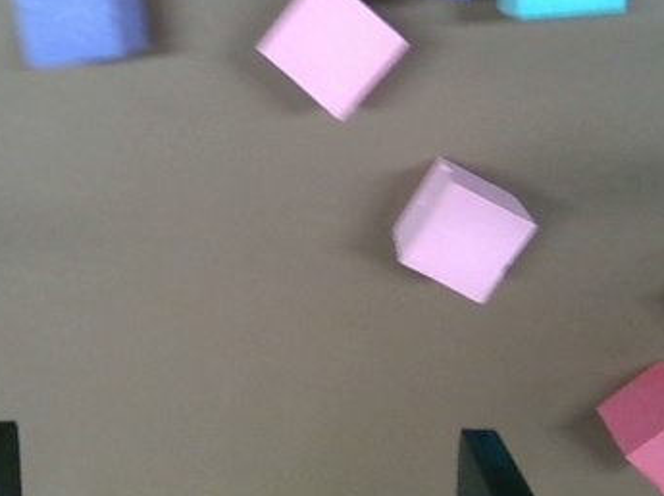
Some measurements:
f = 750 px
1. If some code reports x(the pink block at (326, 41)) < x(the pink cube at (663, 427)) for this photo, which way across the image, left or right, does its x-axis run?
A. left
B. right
B. right
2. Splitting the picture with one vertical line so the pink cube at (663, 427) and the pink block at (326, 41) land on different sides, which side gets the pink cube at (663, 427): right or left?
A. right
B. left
A. right
